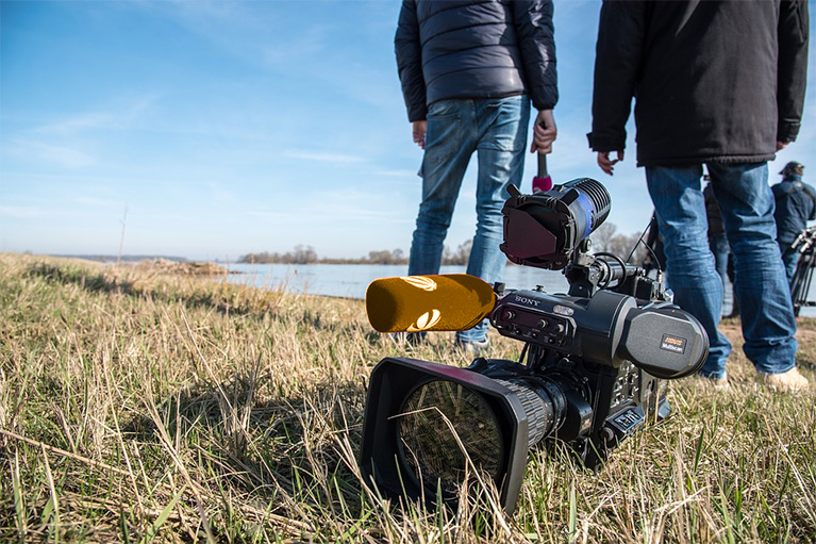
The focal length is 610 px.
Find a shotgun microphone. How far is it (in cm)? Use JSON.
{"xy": [428, 302], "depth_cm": 75.1}
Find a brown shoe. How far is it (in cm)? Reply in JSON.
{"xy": [785, 381], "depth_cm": 157.7}
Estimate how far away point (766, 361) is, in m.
1.61
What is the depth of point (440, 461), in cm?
78.2
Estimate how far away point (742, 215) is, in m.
1.62
